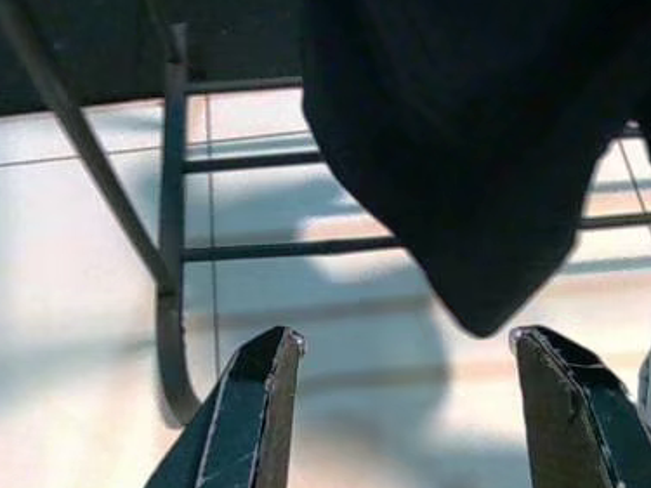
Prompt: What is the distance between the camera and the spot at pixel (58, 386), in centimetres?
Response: 83cm

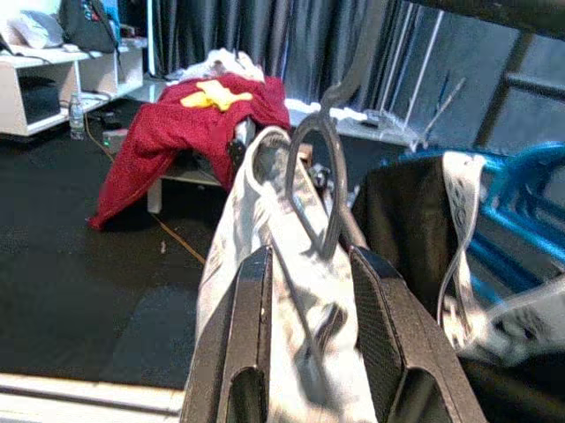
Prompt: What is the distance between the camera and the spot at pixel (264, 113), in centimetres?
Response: 141cm

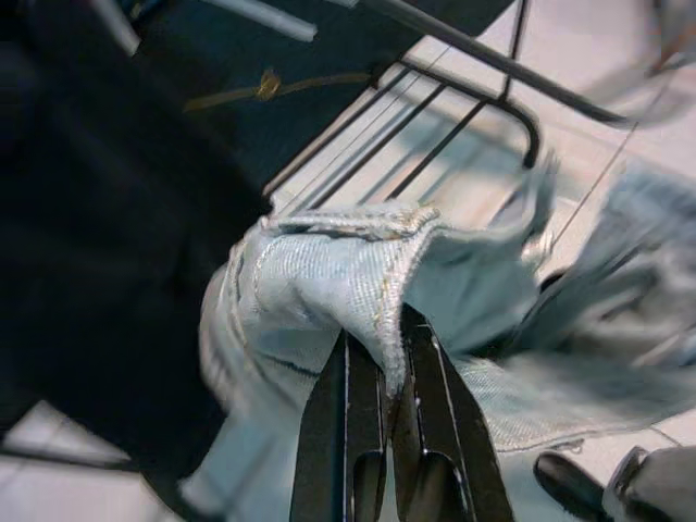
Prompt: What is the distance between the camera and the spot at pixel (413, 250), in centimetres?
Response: 8cm

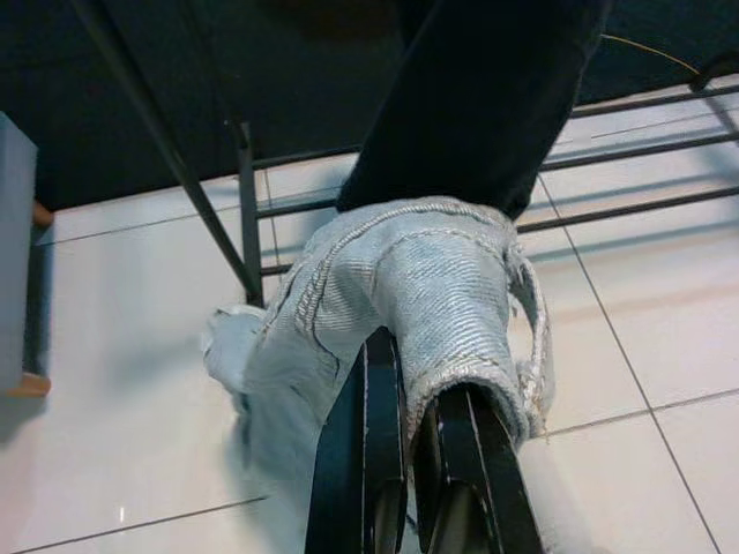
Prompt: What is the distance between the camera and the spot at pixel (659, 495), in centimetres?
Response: 70cm

